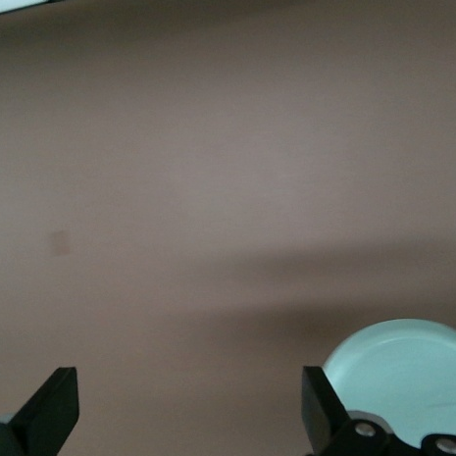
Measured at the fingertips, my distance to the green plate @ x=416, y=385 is 12.2in.
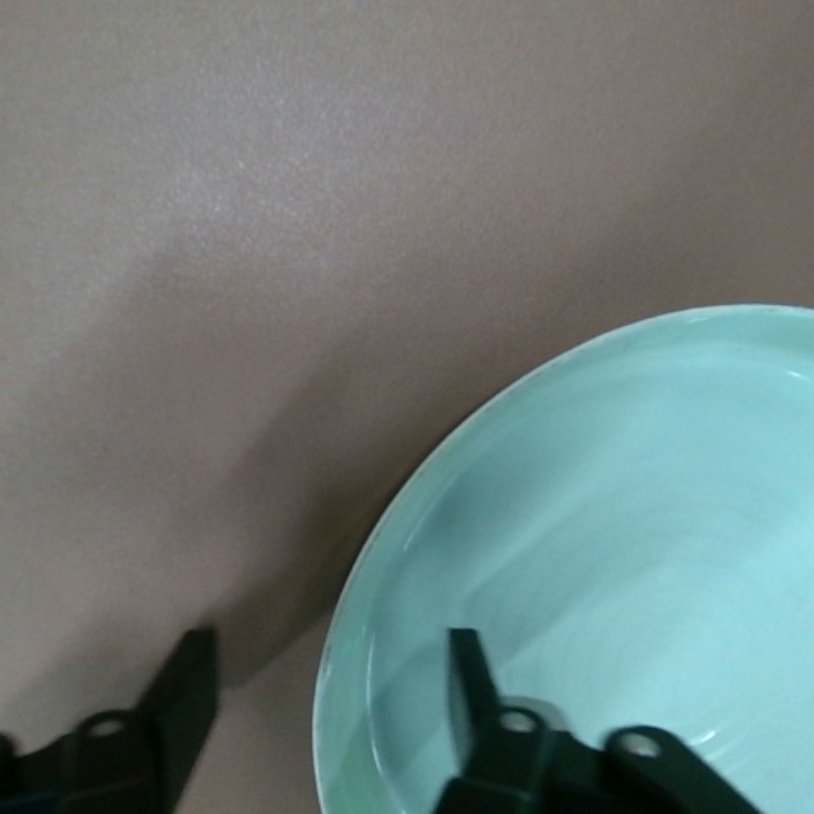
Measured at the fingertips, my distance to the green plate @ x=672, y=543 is 3.5in.
